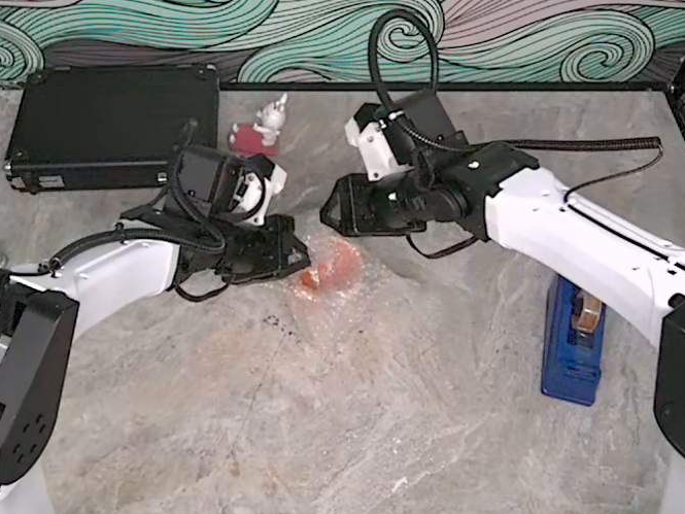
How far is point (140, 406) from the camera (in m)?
0.895
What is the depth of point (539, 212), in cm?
59.6
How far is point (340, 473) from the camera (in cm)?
84.5
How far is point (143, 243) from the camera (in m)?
0.646
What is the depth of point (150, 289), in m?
0.666
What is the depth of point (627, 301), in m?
0.535
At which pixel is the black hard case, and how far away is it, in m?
(84, 114), 1.134 m
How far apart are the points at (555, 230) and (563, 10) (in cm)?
69.2
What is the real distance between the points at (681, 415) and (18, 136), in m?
0.921
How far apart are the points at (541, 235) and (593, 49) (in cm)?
74.0
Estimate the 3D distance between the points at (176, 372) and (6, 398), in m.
0.458
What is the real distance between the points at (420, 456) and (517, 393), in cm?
14.6
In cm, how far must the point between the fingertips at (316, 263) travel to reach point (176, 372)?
22.0
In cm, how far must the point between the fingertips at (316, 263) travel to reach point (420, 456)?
25.0
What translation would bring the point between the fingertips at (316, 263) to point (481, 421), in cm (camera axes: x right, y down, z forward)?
19.3, 18.2, -3.1
